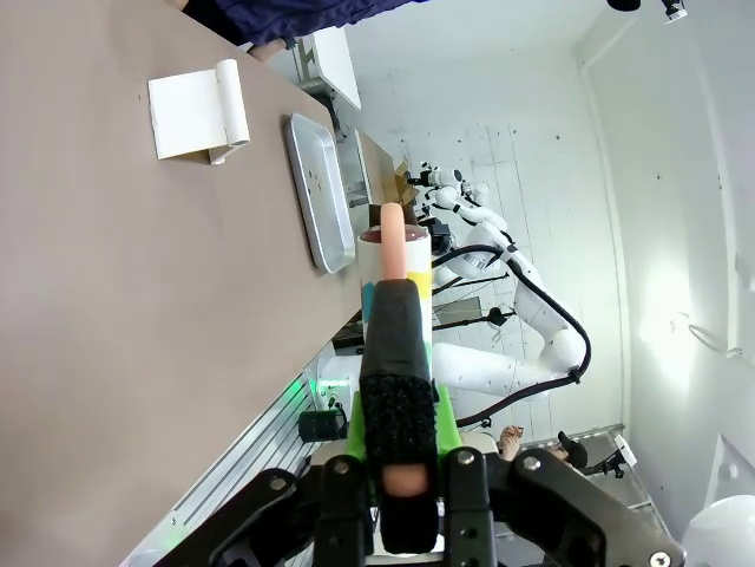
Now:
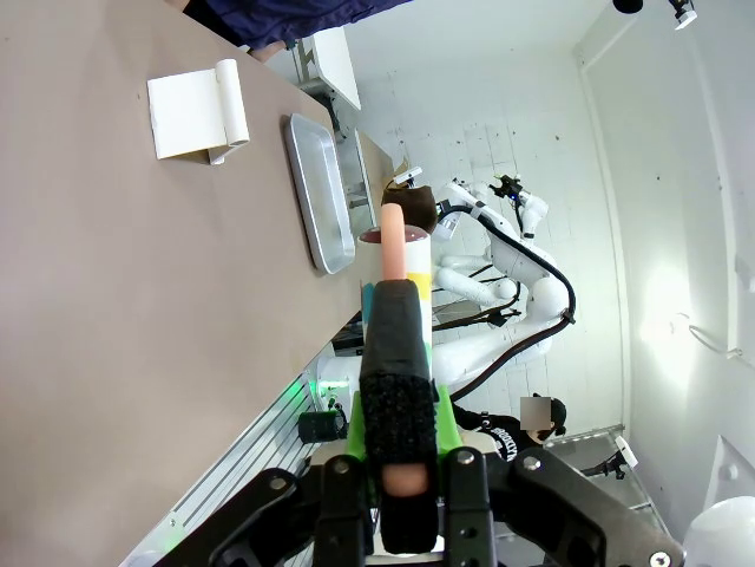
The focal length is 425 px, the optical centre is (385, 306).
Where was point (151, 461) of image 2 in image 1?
[153, 460]
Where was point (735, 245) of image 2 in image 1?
[735, 244]
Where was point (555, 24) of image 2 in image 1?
[555, 23]
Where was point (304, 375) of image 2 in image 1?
[305, 374]
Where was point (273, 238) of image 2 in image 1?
[273, 237]
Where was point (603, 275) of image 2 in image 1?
[603, 274]
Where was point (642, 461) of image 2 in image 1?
[641, 460]
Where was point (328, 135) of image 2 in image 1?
[328, 134]
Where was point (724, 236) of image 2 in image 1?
[724, 236]
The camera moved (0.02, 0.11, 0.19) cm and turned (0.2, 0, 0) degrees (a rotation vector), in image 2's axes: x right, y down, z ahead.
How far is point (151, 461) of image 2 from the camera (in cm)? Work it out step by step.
Match in image 1: (153, 460)
Lens distortion: too large to triangulate
Estimated depth ~ 35.1 cm
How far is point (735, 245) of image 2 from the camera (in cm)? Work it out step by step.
Match in image 1: (735, 244)
Lens distortion: too large to triangulate
Estimated depth ~ 175.2 cm
